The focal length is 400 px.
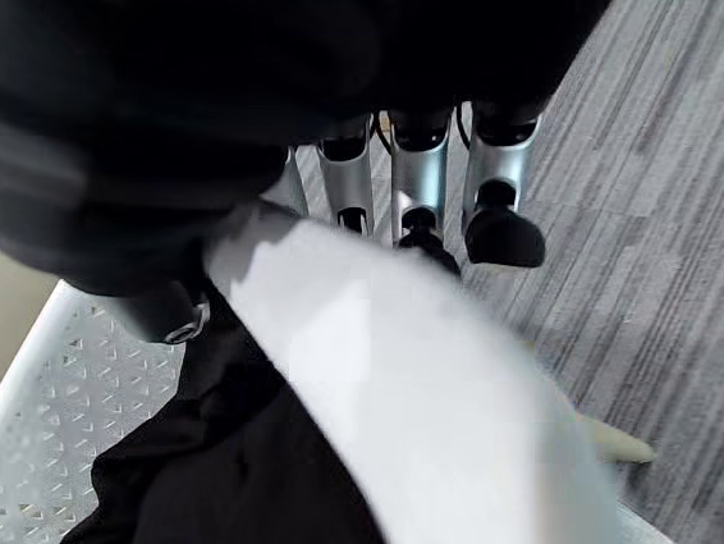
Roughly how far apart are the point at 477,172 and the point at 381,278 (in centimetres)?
8.4

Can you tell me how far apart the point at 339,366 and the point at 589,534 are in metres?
0.05

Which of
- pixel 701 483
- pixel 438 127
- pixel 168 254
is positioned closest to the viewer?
pixel 168 254

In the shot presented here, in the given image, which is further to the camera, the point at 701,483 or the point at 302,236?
the point at 701,483

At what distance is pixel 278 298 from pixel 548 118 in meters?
0.59

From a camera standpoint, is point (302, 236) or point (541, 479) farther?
point (302, 236)

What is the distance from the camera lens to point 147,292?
0.10 metres

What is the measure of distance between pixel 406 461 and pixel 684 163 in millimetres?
536

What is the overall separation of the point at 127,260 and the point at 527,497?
7.9cm

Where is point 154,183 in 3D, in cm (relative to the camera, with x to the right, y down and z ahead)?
(-3.2, -1.4, 6.3)

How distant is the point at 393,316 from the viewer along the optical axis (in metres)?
0.07

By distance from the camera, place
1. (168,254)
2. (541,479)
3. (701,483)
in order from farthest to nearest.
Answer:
1. (701,483)
2. (168,254)
3. (541,479)

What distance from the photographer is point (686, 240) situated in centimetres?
42.8

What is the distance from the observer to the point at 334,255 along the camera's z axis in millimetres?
82

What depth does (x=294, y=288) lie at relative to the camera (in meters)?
0.08

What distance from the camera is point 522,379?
0.219ft

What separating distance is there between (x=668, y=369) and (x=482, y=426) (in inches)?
17.28

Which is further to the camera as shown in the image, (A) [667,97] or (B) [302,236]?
(A) [667,97]

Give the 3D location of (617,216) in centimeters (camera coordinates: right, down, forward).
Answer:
(28.8, -6.1, 47.1)

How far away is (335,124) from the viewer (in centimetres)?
7.1

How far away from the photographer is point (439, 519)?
68mm

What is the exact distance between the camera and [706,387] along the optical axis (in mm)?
373

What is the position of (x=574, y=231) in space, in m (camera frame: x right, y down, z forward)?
(0.251, -0.047, 0.489)
